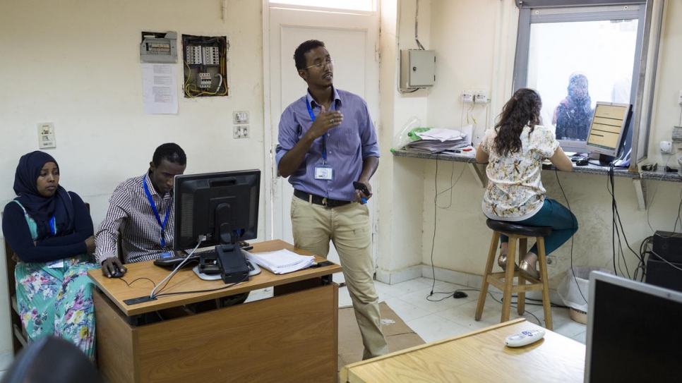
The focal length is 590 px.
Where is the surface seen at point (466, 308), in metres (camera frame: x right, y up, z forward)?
(0.87, -0.81, 4.06)

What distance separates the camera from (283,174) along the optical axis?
2.88 m

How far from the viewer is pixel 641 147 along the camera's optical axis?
3.44 meters

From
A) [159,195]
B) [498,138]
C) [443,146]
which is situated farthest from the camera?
[443,146]

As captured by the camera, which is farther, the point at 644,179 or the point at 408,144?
the point at 408,144

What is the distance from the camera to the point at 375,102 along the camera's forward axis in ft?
14.4

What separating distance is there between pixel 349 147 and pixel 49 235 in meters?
1.58

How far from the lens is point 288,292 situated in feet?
9.11

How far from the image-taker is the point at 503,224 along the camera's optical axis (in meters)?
3.50

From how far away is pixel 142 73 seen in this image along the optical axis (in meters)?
3.45

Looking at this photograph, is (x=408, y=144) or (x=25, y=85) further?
(x=408, y=144)

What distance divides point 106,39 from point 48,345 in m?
3.06

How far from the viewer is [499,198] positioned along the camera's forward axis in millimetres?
3498

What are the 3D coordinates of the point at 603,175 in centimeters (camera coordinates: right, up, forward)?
(172, 10, 384)

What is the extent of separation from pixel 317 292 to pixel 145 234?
3.09 ft

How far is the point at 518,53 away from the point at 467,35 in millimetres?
399

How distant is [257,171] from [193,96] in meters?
1.39

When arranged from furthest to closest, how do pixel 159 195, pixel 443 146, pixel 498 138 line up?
pixel 443 146 > pixel 498 138 > pixel 159 195

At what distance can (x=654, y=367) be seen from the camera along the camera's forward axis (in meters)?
1.03

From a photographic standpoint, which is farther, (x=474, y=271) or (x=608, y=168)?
(x=474, y=271)

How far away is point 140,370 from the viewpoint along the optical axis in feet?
6.89

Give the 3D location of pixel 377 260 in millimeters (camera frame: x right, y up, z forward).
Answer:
(287, -546, 4641)

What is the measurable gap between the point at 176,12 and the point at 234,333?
210cm
